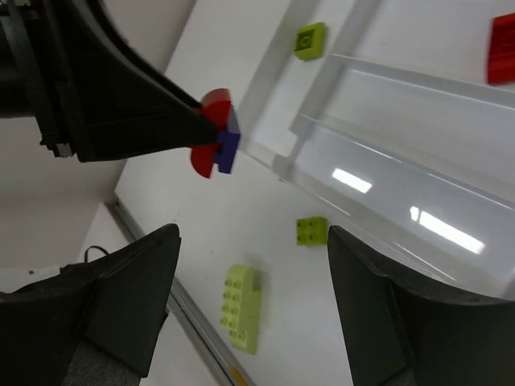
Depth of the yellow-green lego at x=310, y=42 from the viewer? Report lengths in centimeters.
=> 41.8
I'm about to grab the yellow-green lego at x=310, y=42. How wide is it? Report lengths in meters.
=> 0.041
